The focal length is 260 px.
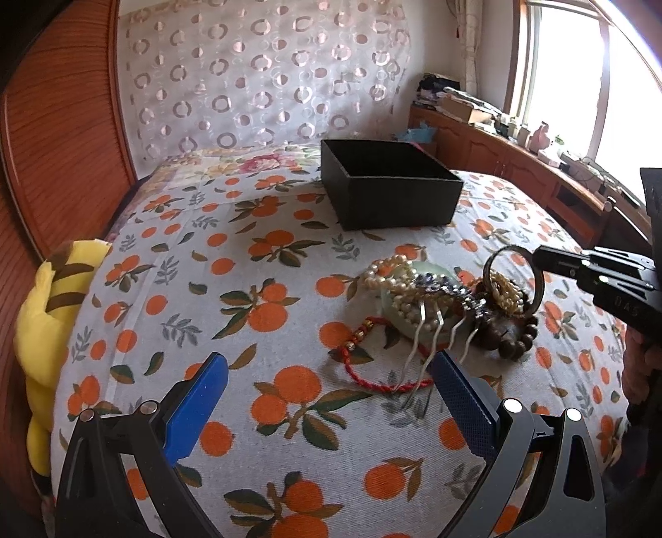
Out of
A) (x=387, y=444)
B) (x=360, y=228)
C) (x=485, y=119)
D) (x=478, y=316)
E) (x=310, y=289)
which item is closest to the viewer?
(x=387, y=444)

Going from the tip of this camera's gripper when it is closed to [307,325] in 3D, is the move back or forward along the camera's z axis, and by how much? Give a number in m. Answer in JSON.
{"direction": "forward", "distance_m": 0.039}

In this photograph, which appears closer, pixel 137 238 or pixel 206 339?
pixel 206 339

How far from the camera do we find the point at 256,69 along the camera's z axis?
1351 millimetres

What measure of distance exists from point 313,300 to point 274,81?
204.8 centimetres

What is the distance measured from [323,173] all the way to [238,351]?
24.0cm

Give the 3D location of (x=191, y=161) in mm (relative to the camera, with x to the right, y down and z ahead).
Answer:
(-706, -612, 1046)

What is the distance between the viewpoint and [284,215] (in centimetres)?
25.9

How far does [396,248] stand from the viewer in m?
0.230

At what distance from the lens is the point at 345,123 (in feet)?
6.062

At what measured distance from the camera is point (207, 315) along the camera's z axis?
170 mm

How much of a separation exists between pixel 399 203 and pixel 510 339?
0.156 meters

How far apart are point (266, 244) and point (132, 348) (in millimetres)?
148

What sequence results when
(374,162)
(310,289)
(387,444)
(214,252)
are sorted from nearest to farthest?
(387,444) → (310,289) → (214,252) → (374,162)

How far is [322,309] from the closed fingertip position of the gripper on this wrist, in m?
0.051

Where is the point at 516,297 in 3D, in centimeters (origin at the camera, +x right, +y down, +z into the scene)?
(14.9, 1.3, 16.4)

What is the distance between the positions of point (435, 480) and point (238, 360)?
0.453ft

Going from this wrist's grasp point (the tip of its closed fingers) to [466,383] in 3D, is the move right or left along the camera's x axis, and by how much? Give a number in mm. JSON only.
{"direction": "right", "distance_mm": 50}

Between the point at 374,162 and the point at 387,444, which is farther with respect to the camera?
the point at 374,162

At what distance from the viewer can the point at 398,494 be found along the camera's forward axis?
95 millimetres

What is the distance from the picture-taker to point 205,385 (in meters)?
0.086

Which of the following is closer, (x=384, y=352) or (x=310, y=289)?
(x=384, y=352)

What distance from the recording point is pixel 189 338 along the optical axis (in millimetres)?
154

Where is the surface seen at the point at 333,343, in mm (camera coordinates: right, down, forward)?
(2, 39, 161)

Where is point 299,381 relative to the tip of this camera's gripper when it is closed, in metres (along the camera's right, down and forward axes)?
(-0.018, 0.024, 0.011)

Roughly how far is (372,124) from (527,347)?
223.8cm

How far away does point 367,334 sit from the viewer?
16.6 centimetres
